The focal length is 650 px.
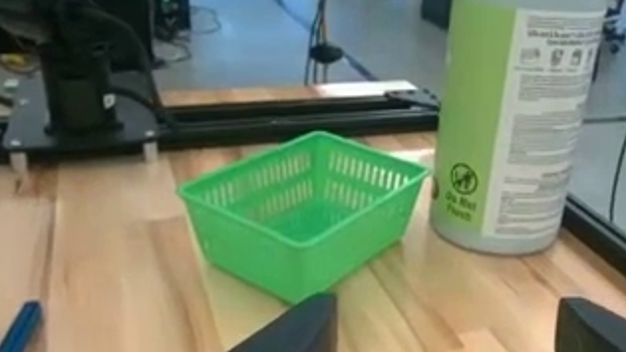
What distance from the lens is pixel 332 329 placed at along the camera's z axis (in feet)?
0.323

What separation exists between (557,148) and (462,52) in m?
0.095

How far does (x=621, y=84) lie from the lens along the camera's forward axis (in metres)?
3.884

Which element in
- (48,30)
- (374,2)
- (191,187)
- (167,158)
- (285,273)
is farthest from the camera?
(374,2)

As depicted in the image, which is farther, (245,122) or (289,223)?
(245,122)

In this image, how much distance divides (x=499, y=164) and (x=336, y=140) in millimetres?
134

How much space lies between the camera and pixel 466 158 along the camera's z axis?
0.459 m

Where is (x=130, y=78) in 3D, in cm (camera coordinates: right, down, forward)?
(-18.9, -10.2, 72.0)

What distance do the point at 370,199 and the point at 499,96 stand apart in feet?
0.428

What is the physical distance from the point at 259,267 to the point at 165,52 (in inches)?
137.95

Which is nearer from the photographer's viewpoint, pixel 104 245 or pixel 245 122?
pixel 104 245

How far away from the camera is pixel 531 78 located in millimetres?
415

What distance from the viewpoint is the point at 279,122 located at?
671mm

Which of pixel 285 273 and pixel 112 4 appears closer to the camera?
pixel 285 273

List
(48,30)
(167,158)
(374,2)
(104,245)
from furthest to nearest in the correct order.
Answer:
(374,2) → (167,158) → (48,30) → (104,245)

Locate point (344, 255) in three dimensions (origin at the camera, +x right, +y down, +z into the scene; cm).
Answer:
(2.1, 5.1, 40.9)

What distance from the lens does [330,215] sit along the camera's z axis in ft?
1.705

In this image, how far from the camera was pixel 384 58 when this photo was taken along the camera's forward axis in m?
3.923

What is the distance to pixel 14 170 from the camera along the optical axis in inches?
23.18

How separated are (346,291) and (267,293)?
52 mm

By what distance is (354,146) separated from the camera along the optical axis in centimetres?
50.4

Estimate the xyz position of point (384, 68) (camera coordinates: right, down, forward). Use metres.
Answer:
(0.420, -0.609, 3.694)

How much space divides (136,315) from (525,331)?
0.792ft
